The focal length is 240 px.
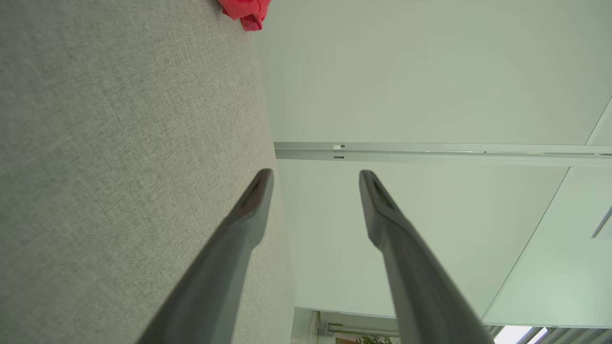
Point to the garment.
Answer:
(244, 10)

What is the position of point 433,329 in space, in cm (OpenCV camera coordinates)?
(2.9, 3.8, 5.2)

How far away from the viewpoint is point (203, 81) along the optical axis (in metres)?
0.206

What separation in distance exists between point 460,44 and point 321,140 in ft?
1.462

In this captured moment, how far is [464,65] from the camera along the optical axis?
595 millimetres

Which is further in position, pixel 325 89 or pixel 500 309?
pixel 500 309

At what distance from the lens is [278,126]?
760 millimetres

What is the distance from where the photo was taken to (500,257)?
93.2 centimetres

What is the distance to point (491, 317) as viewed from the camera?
1087 mm

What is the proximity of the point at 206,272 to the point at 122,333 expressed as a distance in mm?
139

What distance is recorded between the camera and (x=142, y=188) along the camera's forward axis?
0.148 m

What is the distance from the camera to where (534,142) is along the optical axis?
2.189 ft

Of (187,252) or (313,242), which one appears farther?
(313,242)

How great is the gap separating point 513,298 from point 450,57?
3.676 ft

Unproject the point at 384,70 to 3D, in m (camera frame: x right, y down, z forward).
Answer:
(0.211, -0.253, 0.631)

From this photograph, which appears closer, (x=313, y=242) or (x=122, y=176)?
(x=122, y=176)

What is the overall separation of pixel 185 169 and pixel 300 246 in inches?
38.00

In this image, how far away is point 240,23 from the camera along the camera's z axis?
281 mm
